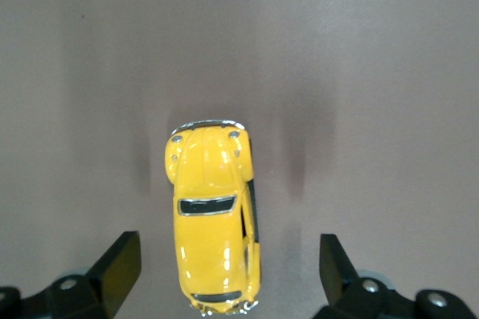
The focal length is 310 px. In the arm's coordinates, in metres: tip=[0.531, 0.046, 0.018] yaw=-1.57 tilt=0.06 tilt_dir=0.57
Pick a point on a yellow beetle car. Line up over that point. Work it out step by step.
Yellow beetle car: pixel (213, 219)
Spot straight below the gripper: (233, 240)
Gap right in the picture ≈ -0.009 m
Gap up in the picture ≈ 0.016 m
Picture right, in the arm's axes = (cos(yaw), sin(yaw)) = (cos(-1.57), sin(-1.57)) = (0.001, -1.000)
Picture up, in the arm's axes = (-sin(yaw), cos(yaw)) = (1.000, 0.001)
Move = gap right × picture right + gap up × picture up = -0.009 × (0.001, -1.000) + 0.016 × (1.000, 0.001) = (0.016, 0.009) m
Goal = tip + move = (0.531, 0.046) + (0.016, 0.009) = (0.547, 0.055) m
Distance to move = √(0.016² + 0.009²) = 0.018 m
Lined up already (within 0.02 m)? 0.018 < 0.02, so yes
